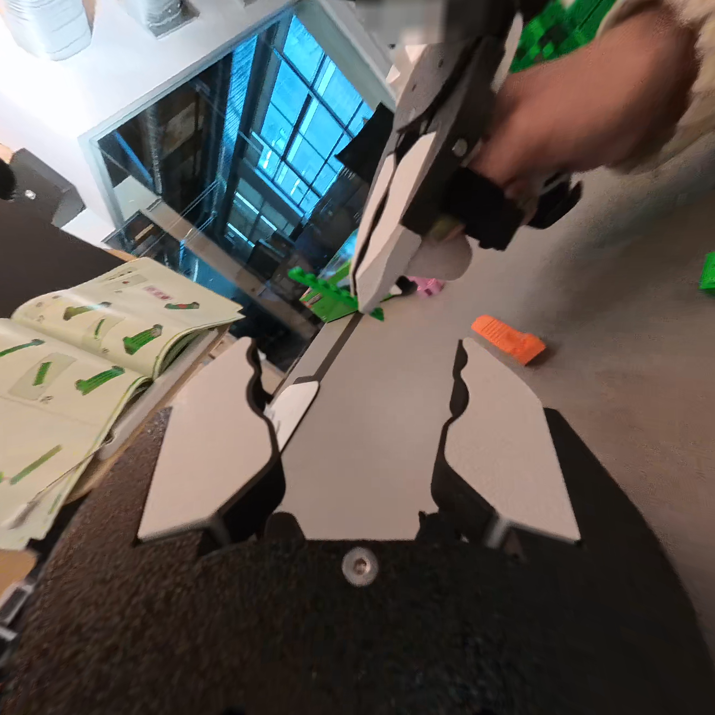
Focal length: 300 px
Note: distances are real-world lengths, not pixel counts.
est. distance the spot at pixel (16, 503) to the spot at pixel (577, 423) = 43.5 cm
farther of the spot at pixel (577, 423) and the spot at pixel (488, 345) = the spot at pixel (488, 345)
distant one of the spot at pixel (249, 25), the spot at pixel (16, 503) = the spot at pixel (249, 25)
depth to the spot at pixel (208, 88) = 349.7 cm
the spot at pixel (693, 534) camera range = 9.2 cm
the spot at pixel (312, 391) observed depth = 43.6 cm
